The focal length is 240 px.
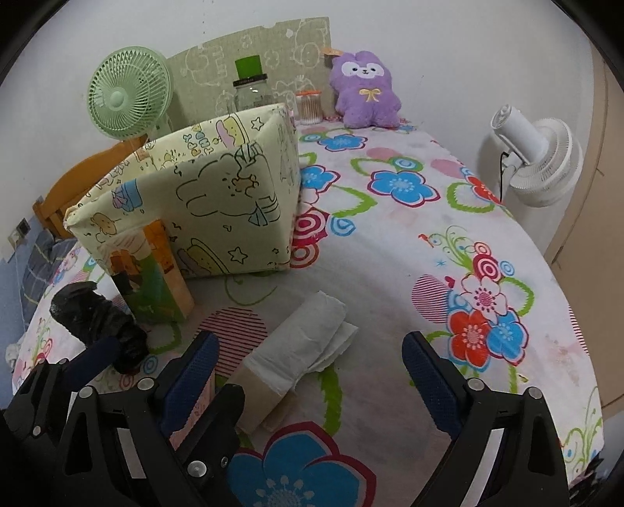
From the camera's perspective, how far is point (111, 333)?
0.390 ft

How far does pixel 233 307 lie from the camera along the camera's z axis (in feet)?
0.539

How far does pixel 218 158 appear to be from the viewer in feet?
0.363

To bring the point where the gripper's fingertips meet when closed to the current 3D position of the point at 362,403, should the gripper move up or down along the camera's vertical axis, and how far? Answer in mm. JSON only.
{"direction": "down", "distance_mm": 35}

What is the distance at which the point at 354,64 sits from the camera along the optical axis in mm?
372

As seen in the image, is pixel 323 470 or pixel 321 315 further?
pixel 321 315

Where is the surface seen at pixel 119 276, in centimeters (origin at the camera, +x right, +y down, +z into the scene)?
(-13.5, 0.6, 13.2)

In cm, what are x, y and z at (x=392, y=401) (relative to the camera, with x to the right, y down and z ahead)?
(4.4, 7.1, 10.8)

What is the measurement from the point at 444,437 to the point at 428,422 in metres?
0.014

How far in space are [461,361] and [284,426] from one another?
10.7 cm

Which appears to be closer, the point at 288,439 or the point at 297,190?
the point at 288,439

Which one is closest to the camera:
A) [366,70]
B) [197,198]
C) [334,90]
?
[197,198]

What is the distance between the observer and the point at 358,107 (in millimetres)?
390

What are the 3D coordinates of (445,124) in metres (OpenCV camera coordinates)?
(0.382, -0.403, 0.509)

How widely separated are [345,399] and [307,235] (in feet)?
0.448

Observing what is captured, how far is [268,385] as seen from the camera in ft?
0.367

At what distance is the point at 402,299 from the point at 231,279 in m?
0.128

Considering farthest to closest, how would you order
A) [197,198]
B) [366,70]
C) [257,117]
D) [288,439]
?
[366,70] > [257,117] > [197,198] > [288,439]

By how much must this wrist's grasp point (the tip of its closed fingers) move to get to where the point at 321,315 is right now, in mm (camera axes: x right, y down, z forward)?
(5, -9, 7)

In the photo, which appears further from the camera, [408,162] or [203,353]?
[408,162]

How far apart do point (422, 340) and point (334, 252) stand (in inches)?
4.17

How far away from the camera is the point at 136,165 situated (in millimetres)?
216

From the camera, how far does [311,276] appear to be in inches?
6.85

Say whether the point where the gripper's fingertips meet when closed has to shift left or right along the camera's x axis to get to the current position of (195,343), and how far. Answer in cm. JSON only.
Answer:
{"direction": "left", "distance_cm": 5.2}

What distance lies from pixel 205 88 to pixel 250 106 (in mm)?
222

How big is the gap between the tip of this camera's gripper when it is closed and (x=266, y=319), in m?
0.040

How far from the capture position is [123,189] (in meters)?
0.115
